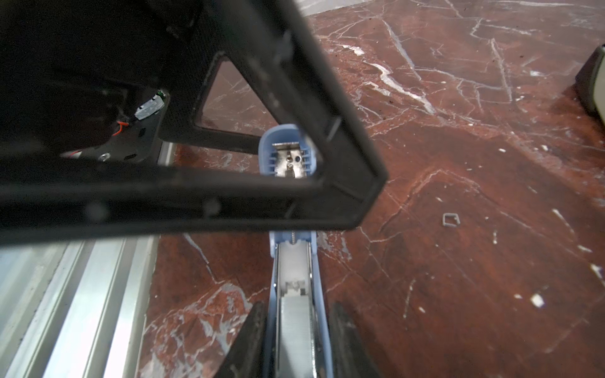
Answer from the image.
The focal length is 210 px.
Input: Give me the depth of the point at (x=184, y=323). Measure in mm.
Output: 105 mm
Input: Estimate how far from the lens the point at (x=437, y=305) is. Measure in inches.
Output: 3.8 in
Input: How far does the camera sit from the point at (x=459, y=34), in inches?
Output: 11.0 in
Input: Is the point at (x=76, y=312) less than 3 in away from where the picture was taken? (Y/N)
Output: N
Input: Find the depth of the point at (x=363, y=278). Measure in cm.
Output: 10.7 cm
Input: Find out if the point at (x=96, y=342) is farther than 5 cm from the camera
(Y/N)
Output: Y
